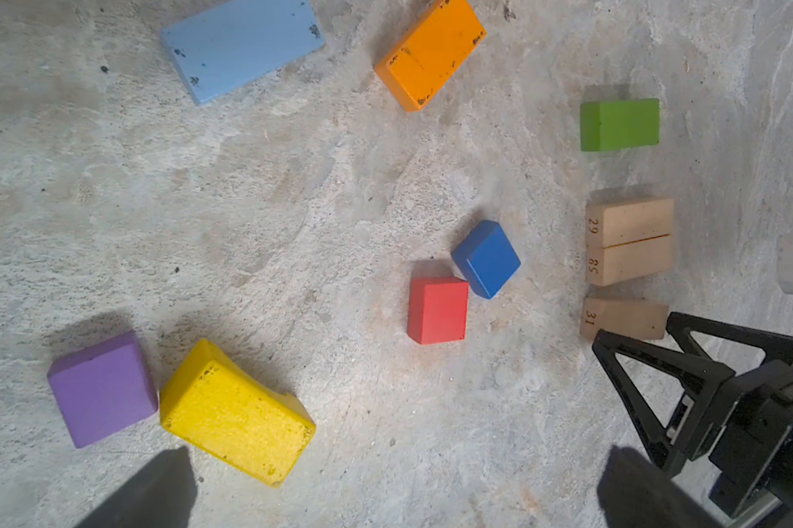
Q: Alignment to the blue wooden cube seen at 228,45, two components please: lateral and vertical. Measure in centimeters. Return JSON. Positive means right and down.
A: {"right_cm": -6.6, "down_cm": -5.7}
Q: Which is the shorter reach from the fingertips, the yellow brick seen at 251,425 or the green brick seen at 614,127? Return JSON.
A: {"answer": "yellow brick"}
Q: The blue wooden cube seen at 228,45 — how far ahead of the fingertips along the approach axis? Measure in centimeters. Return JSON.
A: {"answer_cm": 13.6}
